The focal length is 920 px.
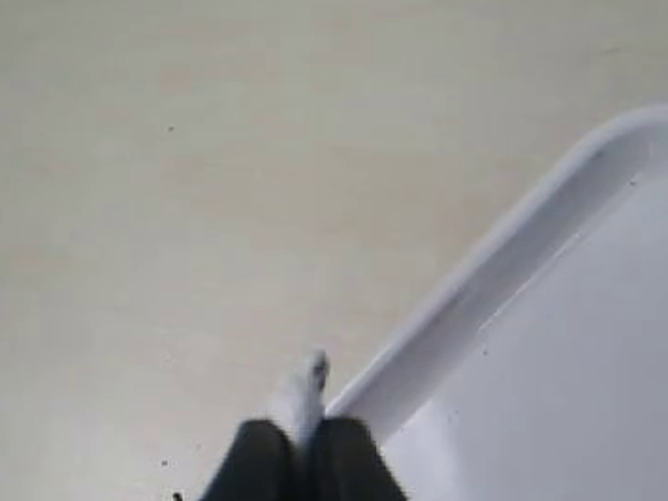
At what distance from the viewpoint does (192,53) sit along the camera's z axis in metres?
0.391

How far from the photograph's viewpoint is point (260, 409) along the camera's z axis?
302mm

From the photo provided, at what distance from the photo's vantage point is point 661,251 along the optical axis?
257mm

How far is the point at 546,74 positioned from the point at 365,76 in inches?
2.69

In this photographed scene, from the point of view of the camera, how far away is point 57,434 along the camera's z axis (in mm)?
340

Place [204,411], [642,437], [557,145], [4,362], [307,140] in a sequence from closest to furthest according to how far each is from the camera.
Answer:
[642,437] → [557,145] → [204,411] → [307,140] → [4,362]

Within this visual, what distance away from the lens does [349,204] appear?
0.318 metres

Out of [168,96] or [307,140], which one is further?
[168,96]

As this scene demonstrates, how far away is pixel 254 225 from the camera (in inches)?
13.21

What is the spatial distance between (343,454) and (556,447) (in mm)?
159

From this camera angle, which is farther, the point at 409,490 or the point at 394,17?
the point at 394,17

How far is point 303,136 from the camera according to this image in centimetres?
34.1

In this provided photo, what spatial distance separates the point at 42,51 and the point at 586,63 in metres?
0.270

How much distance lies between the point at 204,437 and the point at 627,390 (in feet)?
0.451

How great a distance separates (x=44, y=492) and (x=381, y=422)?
0.445 feet

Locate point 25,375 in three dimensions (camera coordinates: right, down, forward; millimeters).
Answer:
(-121, 49, 361)

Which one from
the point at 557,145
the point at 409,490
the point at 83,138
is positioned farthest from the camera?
the point at 83,138

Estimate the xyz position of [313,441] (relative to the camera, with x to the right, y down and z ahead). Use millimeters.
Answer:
(-2, 22, 108)

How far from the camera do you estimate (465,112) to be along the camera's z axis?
1.018 ft

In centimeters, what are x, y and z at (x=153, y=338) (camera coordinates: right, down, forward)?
(-6.6, 3.2, 33.7)

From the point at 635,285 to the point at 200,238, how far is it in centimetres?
16.0

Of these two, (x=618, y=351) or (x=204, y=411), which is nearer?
(x=618, y=351)

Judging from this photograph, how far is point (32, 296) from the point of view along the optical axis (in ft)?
1.239
